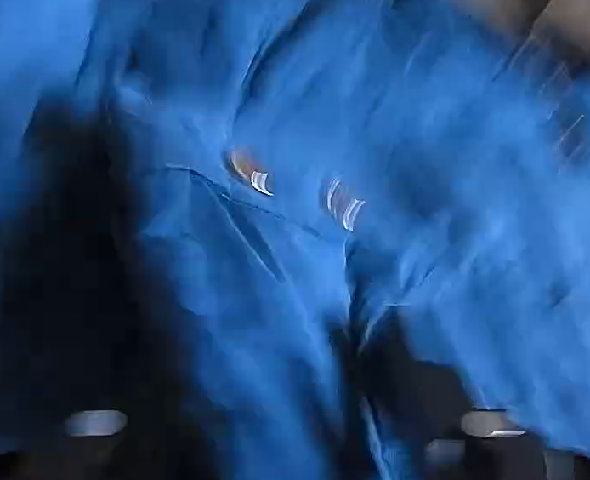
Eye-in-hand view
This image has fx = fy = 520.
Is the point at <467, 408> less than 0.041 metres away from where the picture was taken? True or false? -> False.
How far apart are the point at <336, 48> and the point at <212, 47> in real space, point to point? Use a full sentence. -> The vector from the point at <336, 48> to the point at <212, 47> has a length of 0.060 metres.
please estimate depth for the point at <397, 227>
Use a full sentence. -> The estimated depth of the point at <397, 227> from the camera is 0.188 metres.
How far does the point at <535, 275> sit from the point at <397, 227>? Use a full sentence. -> Taking depth into account, the point at <397, 227> and the point at <535, 275> are 0.067 metres apart.
